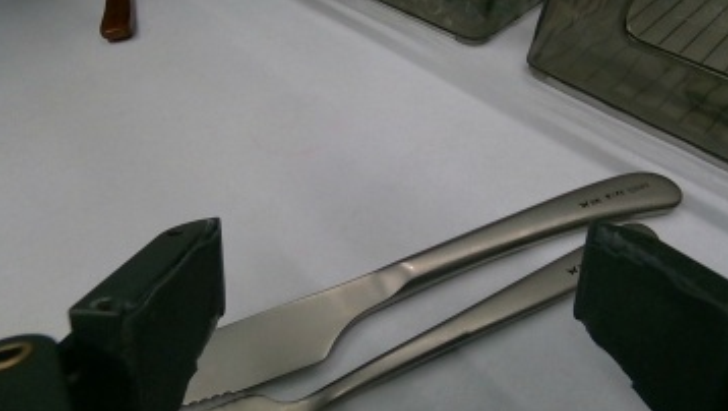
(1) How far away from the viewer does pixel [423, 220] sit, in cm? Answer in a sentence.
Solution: Pixel [423, 220] lies at roughly 15.7 centimetres from the camera.
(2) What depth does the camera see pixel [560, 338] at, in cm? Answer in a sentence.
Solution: The distance between the lens and pixel [560, 338] is 12.9 centimetres.
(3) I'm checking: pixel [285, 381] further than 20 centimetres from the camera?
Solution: no
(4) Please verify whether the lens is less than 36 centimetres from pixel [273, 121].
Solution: yes
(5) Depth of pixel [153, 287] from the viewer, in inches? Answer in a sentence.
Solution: Looking through the camera, pixel [153, 287] is about 2.7 inches away.
